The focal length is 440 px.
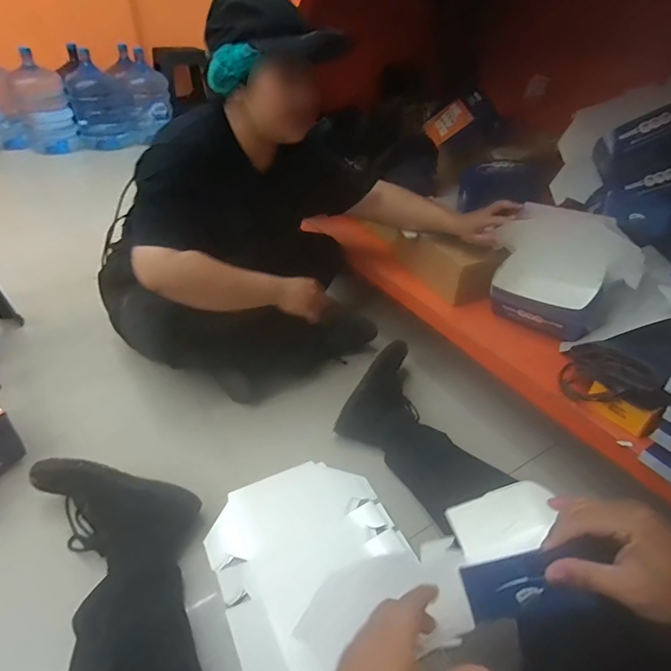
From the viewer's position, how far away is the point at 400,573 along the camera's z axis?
0.561 m

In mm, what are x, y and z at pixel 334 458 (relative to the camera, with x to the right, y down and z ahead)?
(-2, 246, 887)

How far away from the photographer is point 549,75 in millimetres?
1287

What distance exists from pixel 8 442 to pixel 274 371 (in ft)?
1.724

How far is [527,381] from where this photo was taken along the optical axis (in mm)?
822

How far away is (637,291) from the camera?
847 millimetres

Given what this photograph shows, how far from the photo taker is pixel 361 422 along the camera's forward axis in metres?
0.920

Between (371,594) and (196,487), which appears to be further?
(196,487)

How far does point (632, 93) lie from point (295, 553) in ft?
4.483

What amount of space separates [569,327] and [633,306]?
126 millimetres

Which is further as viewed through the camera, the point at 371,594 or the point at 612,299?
the point at 612,299

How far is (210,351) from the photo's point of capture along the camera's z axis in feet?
3.320

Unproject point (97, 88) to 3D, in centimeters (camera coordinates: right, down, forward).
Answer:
(-127.0, -132.4, 236.0)

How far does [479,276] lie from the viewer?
0.976 m

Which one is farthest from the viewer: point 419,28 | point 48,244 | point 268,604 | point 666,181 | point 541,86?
point 48,244

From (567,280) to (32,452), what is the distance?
1.141 m

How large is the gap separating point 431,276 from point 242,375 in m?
0.493

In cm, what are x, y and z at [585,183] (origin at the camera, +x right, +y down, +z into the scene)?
(62.4, -37.8, 110.0)

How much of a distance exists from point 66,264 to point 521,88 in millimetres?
2050

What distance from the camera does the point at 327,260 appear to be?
1.188 meters

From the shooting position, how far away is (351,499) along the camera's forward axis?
31.66 inches

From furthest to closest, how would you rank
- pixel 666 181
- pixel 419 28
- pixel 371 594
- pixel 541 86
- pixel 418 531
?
pixel 541 86, pixel 419 28, pixel 666 181, pixel 418 531, pixel 371 594

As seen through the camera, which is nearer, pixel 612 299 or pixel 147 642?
pixel 147 642
